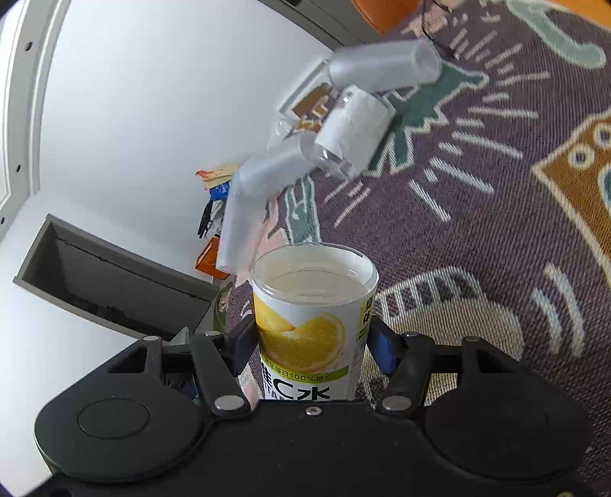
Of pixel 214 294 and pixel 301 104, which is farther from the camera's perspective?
pixel 214 294

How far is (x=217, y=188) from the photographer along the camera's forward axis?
1839 mm

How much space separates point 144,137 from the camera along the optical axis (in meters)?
1.593

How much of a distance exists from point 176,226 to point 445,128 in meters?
2.393

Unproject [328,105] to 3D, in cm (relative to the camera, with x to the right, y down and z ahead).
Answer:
(2.7, -27.1, 47.2)

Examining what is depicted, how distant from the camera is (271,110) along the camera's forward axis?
5.275 ft

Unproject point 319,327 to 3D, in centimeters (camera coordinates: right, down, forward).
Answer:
(0.2, 2.6, 10.0)

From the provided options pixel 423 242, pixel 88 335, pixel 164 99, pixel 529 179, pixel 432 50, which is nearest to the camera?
pixel 529 179

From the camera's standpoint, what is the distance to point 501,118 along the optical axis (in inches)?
6.96

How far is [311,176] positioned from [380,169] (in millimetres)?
142

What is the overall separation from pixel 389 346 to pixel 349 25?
168.8 centimetres

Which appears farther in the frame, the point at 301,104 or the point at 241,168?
the point at 301,104

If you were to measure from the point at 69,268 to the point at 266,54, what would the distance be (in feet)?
8.774

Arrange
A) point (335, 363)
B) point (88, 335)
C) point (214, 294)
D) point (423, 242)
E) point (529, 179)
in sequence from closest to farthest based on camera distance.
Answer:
point (335, 363), point (529, 179), point (423, 242), point (88, 335), point (214, 294)

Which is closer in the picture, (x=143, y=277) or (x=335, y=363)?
(x=335, y=363)

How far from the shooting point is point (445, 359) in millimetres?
86

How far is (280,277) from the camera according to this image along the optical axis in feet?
0.379

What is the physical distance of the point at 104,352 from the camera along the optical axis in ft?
5.464

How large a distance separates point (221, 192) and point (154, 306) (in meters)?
1.647

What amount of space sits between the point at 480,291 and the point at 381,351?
0.096m

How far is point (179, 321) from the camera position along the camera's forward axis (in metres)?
2.862

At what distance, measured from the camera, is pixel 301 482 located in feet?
0.116

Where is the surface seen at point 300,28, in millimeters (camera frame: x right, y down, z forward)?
(-72, -1236, 1208)
